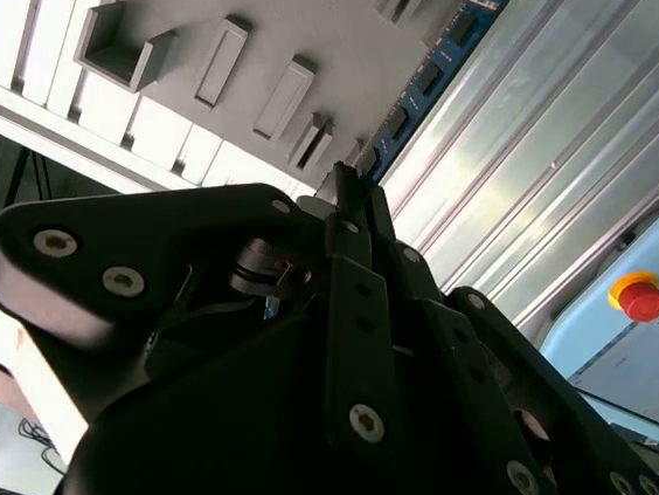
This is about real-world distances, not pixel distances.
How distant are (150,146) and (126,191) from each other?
43 mm

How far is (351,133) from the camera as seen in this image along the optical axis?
1.047ft

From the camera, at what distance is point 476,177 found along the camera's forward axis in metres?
0.342

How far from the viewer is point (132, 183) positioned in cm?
34.6

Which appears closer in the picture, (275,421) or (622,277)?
(275,421)

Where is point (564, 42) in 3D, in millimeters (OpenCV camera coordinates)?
(150, -130, 291)

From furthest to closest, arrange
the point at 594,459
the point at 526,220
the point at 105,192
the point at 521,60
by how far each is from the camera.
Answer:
the point at 105,192
the point at 526,220
the point at 521,60
the point at 594,459

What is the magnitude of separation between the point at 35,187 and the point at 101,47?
1.068 meters

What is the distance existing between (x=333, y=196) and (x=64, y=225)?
0.290 feet

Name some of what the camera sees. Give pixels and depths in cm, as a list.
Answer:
- red mushroom button [639,296]: 33.4 cm

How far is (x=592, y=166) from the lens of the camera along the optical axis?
1.105 feet

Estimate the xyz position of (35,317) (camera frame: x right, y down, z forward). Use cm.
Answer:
(-4.5, 1.1, 7.0)

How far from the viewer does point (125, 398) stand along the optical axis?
61mm

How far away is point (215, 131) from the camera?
318mm

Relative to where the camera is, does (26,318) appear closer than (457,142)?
Yes

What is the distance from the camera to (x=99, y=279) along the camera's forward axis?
0.072 m

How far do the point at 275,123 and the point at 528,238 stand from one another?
0.715ft

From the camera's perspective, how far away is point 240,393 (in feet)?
0.224
